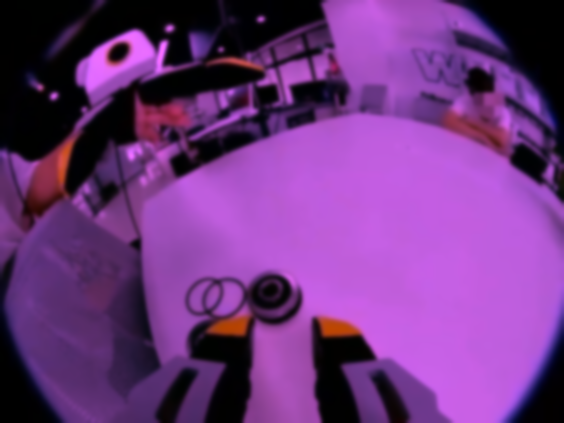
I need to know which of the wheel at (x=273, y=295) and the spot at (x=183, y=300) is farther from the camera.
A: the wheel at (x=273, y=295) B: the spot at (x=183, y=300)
B

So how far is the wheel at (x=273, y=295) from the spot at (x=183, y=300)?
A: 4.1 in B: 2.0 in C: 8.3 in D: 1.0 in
A

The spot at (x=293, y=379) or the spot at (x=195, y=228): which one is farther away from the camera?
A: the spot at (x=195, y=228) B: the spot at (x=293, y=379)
A

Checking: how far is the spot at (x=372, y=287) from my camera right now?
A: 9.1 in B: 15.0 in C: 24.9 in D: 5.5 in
D

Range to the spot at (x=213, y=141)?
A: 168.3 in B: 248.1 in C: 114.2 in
C

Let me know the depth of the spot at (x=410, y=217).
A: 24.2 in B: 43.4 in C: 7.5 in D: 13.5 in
C

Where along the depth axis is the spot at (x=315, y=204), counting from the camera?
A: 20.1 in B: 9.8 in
B

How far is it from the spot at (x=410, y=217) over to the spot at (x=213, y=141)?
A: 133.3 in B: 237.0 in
A

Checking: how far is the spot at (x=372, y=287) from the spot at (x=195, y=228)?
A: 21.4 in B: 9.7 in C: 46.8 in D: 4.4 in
B

